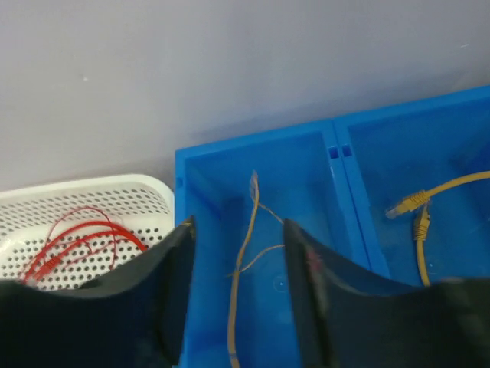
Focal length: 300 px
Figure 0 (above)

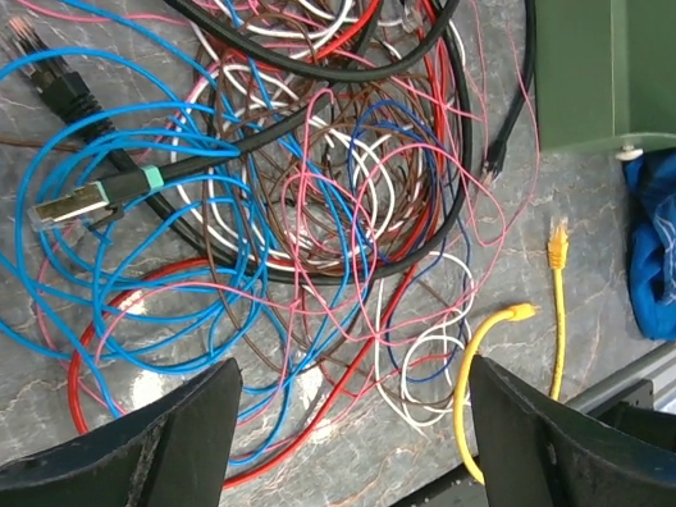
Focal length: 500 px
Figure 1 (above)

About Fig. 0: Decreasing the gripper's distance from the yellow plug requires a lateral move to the right.
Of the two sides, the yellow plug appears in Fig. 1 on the right.
